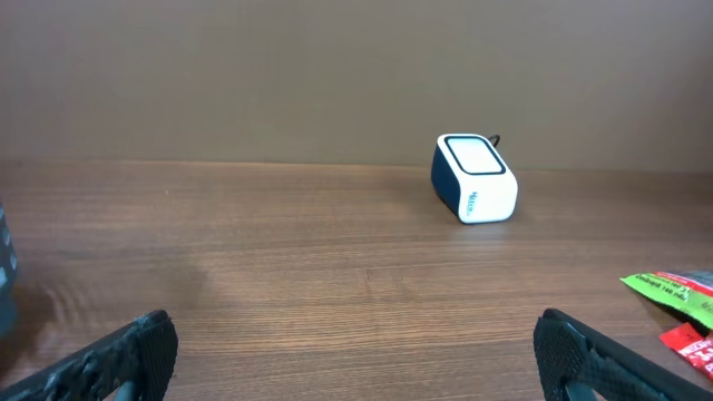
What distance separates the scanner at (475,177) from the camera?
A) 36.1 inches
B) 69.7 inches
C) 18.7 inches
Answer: C
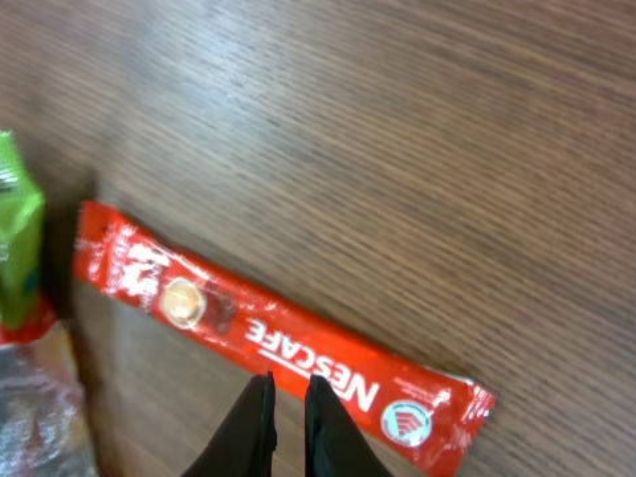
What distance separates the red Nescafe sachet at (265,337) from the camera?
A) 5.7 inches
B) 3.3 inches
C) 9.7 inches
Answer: A
